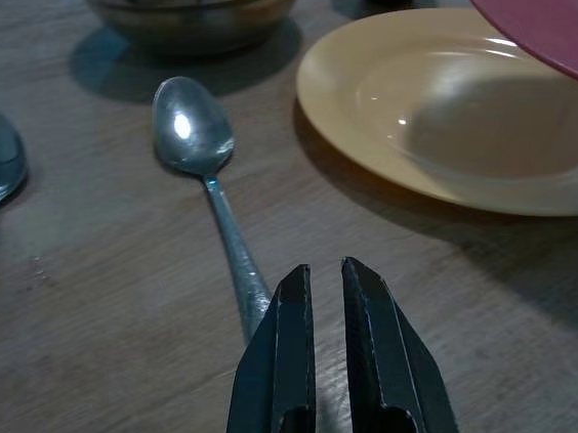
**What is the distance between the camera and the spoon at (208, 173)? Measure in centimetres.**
The depth is 19.4 cm.

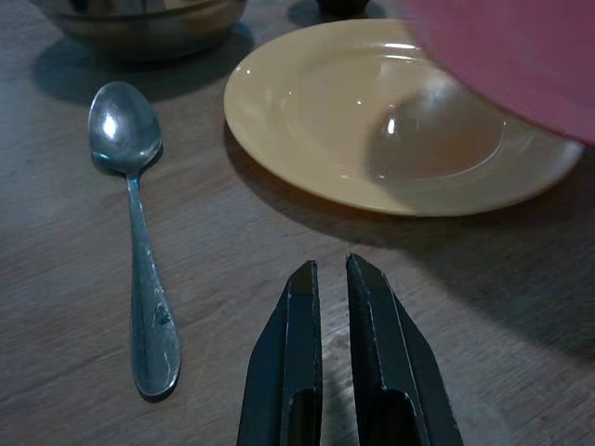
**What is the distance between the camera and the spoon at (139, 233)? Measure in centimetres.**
The depth is 16.4 cm.

